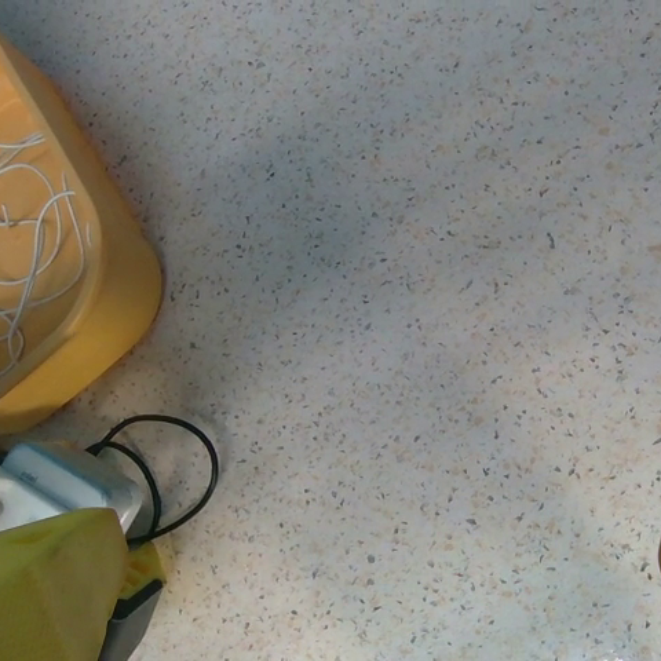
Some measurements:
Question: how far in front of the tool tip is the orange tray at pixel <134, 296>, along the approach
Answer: 17.8 cm

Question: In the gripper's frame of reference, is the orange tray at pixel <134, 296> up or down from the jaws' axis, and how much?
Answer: Down: 2.8 cm

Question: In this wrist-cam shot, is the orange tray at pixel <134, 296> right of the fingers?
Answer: No

